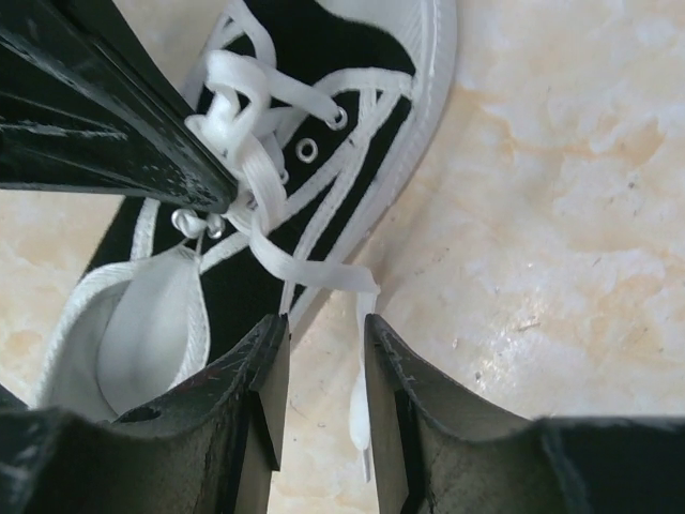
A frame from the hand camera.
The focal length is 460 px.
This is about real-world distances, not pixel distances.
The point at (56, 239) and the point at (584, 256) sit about 262 mm from each other.
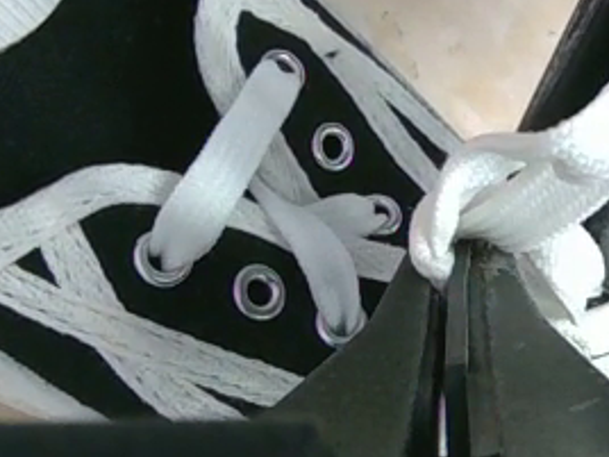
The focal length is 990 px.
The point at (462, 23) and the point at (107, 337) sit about 148 mm from each other.
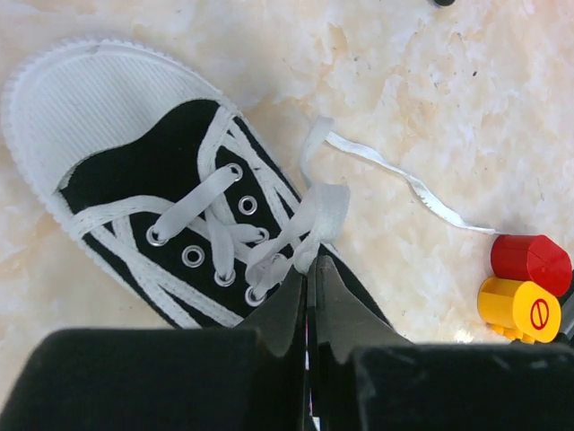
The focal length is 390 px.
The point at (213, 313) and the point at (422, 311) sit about 179 mm from each other.
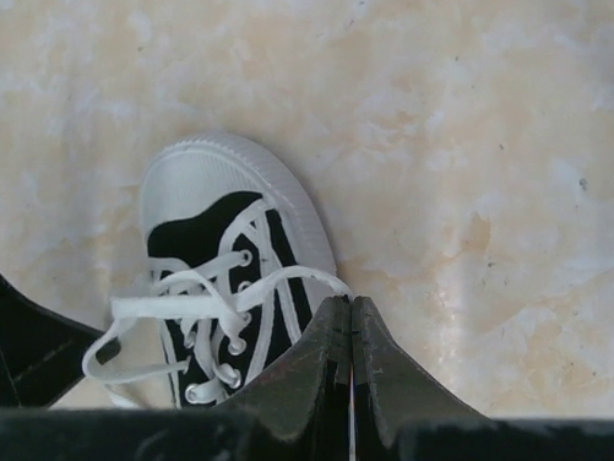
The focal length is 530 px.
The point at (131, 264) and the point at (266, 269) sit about 128 mm from each other.
